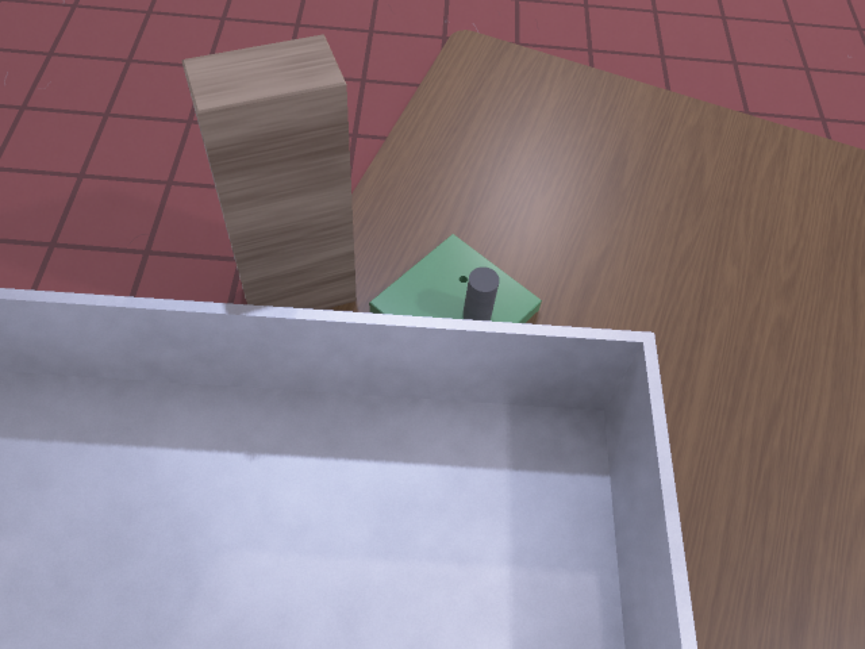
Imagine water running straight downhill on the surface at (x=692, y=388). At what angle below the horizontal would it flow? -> 0°
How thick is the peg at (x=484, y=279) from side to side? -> 1.5 cm
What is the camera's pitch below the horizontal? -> 57°
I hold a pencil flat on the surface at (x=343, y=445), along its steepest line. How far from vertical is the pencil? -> 90°
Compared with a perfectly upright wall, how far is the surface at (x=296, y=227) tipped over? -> 0°
